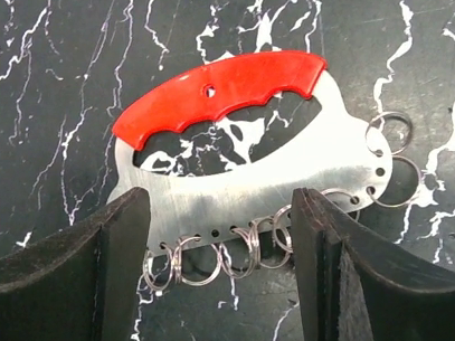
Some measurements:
(1) 7 inches forward along the gripper axis — would that still leave it short of the red grip? (yes/no)
Solution: No.
(2) How far must I translate sideways so my jaws align with the red grip (inches)?
Solution: Left: 0.3 inches.
